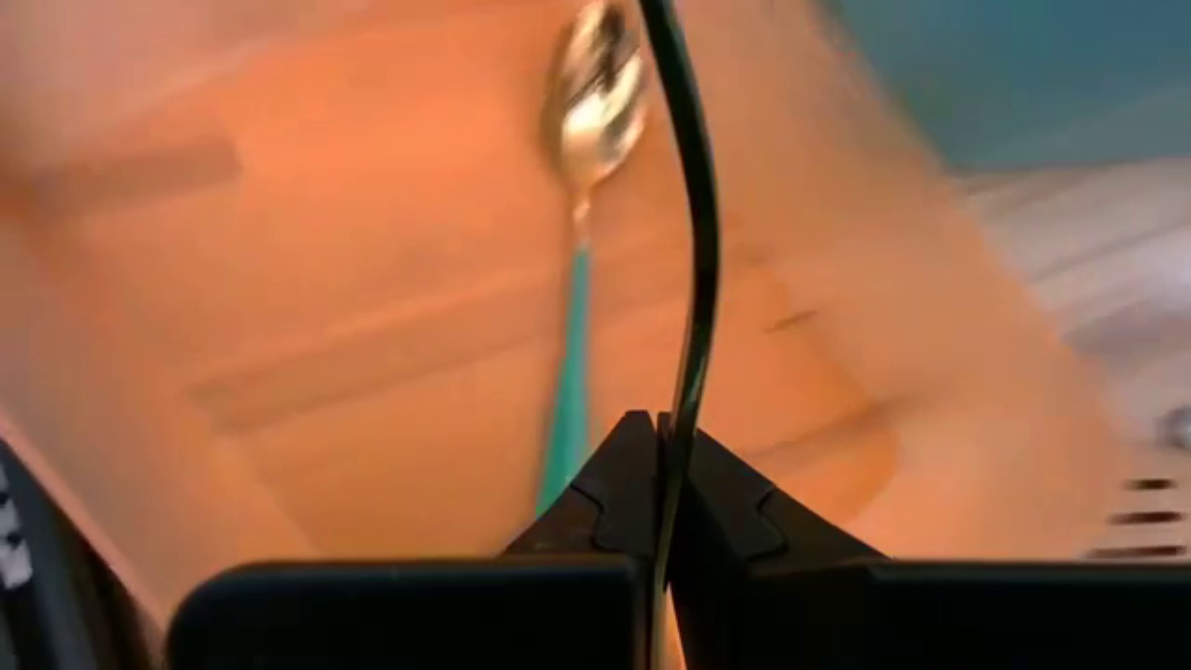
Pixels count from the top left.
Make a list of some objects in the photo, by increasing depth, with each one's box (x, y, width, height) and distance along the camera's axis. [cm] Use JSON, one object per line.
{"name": "gold spoon teal handle", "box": [536, 244, 54, 272], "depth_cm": 17.6}
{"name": "white slotted object", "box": [962, 160, 229, 400], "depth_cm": 25.1}

